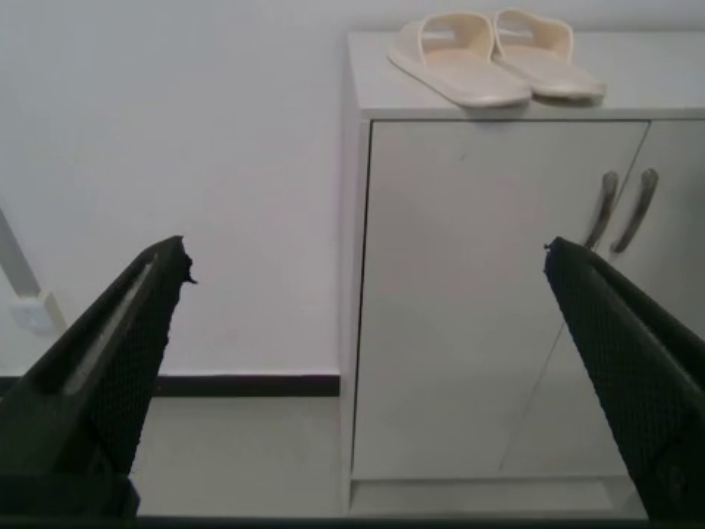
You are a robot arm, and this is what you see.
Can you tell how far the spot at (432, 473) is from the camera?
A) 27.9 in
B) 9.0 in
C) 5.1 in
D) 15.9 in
A
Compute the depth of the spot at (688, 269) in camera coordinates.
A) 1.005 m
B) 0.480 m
B
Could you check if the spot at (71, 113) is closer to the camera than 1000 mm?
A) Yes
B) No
A
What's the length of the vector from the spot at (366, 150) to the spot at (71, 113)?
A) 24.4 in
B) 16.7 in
B
